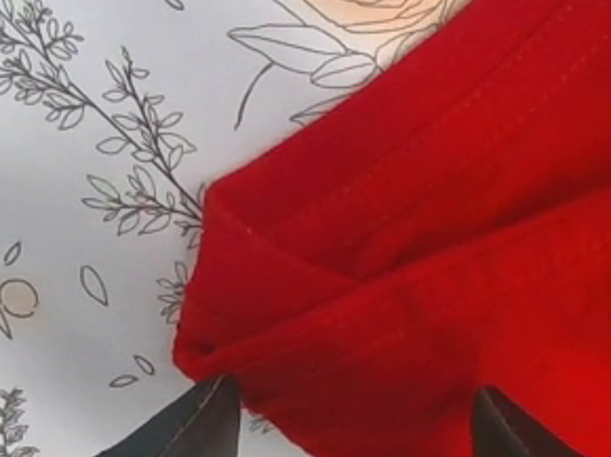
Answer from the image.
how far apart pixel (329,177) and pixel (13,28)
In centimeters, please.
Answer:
about 5.7 cm
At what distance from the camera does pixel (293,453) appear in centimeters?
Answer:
about 16.4 cm
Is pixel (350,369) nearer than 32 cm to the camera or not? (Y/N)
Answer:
Y
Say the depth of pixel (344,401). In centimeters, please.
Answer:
about 15.5 cm
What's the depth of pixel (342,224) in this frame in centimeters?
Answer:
about 14.5 cm
